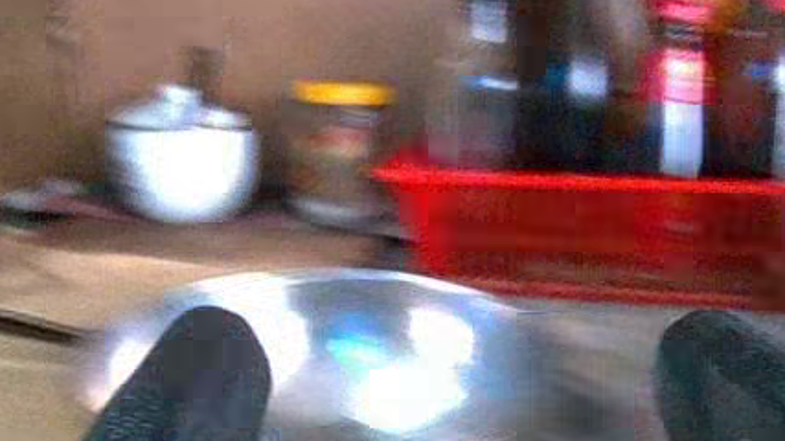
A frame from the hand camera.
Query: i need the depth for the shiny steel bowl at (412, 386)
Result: 257 millimeters.
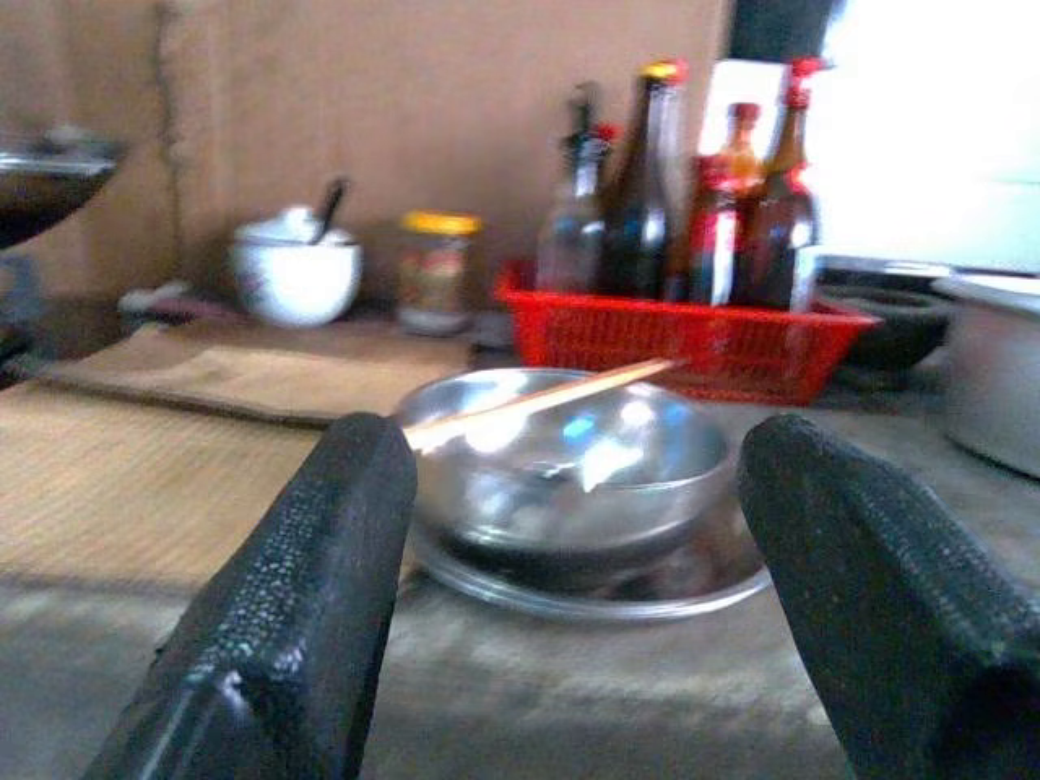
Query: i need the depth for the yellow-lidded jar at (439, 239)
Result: 628 millimeters.
